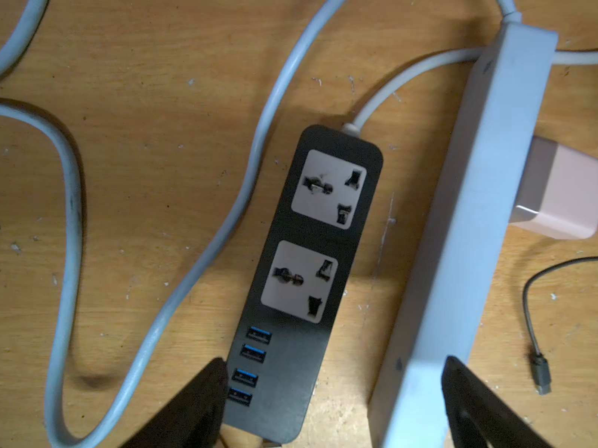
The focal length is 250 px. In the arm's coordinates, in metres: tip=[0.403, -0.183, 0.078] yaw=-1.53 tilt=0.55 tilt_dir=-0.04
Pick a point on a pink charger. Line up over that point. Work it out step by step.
Pink charger: at (565, 181)
Spot straight below the gripper: (326, 333)
Gap right in the image ≈ 0.123 m
Gap up in the image ≈ 0.073 m
Image right, in the arm's axes = (cos(yaw), sin(yaw)) = (cos(-1.53), sin(-1.53)) = (0.041, -0.999)
Image up, in the arm's axes = (-sin(yaw), cos(yaw)) = (0.999, 0.041)
Move = gap right × image right + gap up × image up = 0.123 × (0.041, -0.999) + 0.073 × (0.999, 0.041) = (0.078, -0.120) m
Goal = tip + move = (0.403, -0.183) + (0.078, -0.120) = (0.481, -0.303) m
Distance to move = √(0.078² + (-0.120)²) = 0.143 m
Already lined up (within 0.02 m)? 0.143 ≥ 0.02, so no
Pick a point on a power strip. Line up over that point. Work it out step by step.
Power strip: at (281, 338)
Spot straight below the gripper: (326, 333)
Gap right in the image ≈ -0.024 m
Gap up in the image ≈ -0.002 m
Image right, in the arm's axes = (cos(yaw), sin(yaw)) = (cos(-1.53), sin(-1.53)) = (0.041, -0.999)
Image up, in the arm's axes = (-sin(yaw), cos(yaw)) = (0.999, 0.041)
Move = gap right × image right + gap up × image up = -0.024 × (0.041, -0.999) + (-0.002) × (0.999, 0.041) = (-0.003, 0.024) m
Goal = tip + move = (0.403, -0.183) + (-0.003, 0.024) = (0.400, -0.159) m
Distance to move = √((-0.003)² + 0.024²) = 0.024 m
Already lined up (within 0.02 m)? 0.024 ≥ 0.02, so no
